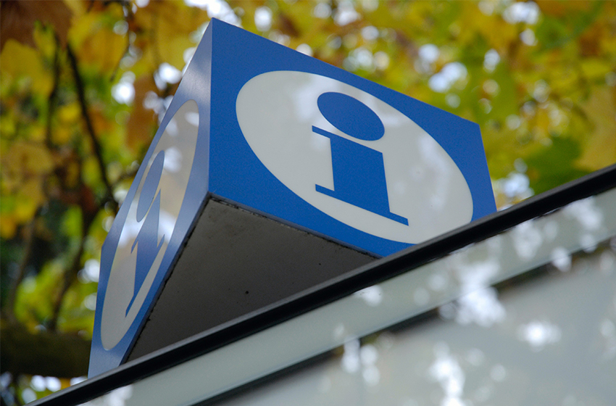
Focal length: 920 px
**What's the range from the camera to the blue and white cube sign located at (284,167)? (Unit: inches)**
Roughly 50.2 inches from the viewpoint.

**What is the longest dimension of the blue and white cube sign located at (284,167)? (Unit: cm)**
Somewhere around 55.0 centimetres.

